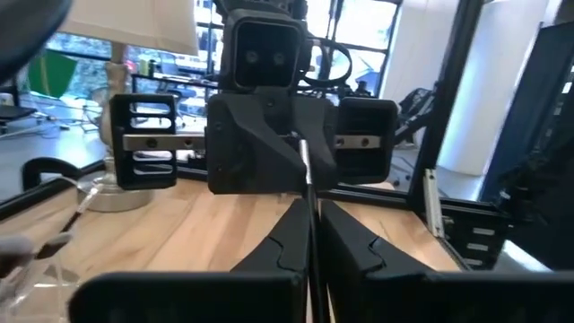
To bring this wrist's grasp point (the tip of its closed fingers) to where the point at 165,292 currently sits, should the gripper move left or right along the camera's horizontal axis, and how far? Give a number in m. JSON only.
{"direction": "left", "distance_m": 0.025}

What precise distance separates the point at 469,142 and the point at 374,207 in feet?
12.100

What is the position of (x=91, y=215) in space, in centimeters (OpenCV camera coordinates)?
(-33.2, 8.6, 48.2)

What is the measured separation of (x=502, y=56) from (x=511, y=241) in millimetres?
3669

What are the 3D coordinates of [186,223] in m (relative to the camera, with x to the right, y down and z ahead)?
(-0.177, 0.103, 0.499)

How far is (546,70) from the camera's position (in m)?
2.281

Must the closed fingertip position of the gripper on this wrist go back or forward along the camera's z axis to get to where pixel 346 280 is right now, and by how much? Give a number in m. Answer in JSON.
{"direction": "back", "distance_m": 0.038}

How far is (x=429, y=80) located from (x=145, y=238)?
13.401 feet

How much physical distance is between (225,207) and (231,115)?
1.413 feet

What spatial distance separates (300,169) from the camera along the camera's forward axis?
14.0 cm

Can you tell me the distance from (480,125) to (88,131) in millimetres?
5030

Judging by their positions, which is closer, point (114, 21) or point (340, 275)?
point (340, 275)

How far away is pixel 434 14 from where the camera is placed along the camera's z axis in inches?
143.10

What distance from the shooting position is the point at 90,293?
0.117 feet

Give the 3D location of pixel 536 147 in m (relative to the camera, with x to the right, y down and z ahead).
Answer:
(1.931, -0.130, 2.235)

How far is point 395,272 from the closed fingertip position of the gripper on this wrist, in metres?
0.053

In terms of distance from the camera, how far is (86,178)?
0.537 m

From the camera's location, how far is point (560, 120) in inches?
81.24

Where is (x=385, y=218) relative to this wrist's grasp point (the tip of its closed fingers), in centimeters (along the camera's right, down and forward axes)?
(19.9, 9.8, 51.9)

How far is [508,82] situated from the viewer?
11.108 ft

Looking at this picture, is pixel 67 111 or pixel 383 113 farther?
pixel 67 111

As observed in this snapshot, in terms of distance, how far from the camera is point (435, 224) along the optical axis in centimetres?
59.8

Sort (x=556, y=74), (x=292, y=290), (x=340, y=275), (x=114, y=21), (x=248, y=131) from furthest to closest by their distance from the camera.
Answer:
(x=556, y=74) > (x=114, y=21) > (x=248, y=131) > (x=340, y=275) > (x=292, y=290)

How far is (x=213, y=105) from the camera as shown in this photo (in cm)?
17.5

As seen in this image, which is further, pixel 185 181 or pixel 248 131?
pixel 185 181

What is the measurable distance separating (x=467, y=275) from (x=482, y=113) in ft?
14.134

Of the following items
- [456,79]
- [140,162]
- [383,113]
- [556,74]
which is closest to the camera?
[140,162]
